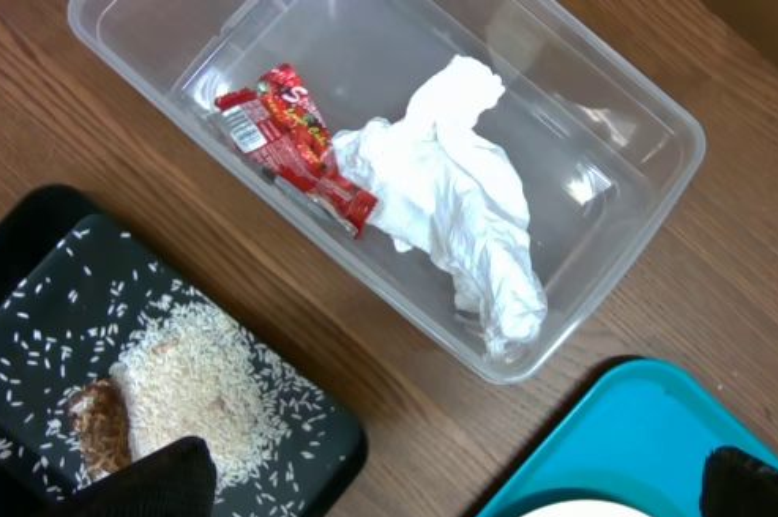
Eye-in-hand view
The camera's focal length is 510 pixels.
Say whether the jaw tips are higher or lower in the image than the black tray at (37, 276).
lower

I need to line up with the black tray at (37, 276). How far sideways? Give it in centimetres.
left: 29.0

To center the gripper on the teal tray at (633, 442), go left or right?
right

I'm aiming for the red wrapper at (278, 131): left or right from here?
left

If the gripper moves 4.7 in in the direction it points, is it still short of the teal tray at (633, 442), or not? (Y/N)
Y

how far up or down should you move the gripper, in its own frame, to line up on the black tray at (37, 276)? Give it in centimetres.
down: 7.5

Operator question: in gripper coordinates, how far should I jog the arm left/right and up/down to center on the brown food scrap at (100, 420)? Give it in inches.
left: 9.1 / down: 5.8

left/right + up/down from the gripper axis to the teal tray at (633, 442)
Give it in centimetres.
right: 12.5 / down: 19.4

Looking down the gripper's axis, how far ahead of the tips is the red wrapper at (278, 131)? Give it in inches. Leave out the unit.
11.3

